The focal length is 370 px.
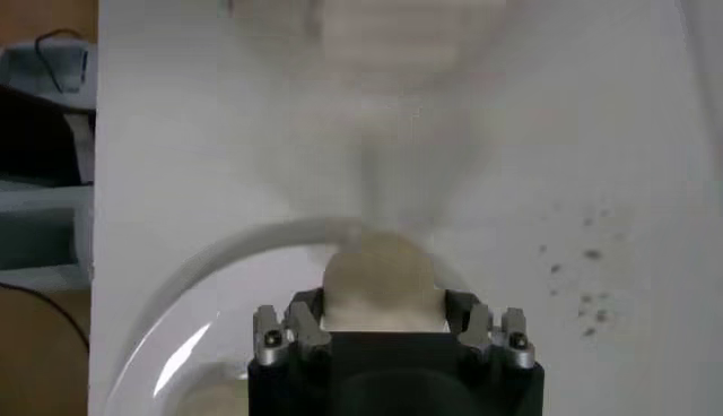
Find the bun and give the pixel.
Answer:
[377, 283]

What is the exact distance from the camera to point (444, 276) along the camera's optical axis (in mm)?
336

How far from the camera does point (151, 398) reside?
0.287m

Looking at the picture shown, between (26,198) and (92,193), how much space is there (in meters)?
0.128

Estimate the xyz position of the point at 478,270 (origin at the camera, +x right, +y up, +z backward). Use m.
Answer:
(0.103, -0.056, -0.339)

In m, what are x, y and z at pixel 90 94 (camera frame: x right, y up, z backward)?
(-0.623, 0.261, -0.831)

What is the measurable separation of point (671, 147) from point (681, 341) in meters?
0.188

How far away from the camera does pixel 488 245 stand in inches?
13.49

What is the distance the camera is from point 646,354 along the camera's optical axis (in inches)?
13.40

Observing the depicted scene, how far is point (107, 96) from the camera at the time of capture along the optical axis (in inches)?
13.14

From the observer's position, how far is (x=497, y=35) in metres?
0.372

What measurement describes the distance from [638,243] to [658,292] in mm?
48

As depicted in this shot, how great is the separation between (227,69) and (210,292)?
204 mm

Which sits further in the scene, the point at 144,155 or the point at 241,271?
the point at 144,155

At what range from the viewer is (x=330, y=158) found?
1.121ft

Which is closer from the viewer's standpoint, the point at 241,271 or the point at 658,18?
the point at 241,271

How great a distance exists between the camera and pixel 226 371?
11.94 inches

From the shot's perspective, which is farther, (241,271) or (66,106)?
(66,106)
